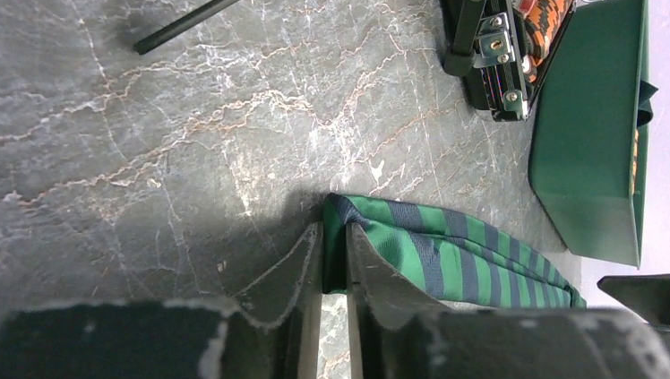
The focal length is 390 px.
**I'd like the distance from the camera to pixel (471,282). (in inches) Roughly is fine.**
10 inches.

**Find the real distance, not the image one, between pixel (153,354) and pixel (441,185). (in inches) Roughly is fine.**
9 inches.

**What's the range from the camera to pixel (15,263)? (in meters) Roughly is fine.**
0.08 meters.

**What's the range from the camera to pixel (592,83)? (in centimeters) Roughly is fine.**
36 centimeters.

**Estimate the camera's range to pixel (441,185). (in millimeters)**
236 millimeters.

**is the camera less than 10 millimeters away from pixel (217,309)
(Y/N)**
N.

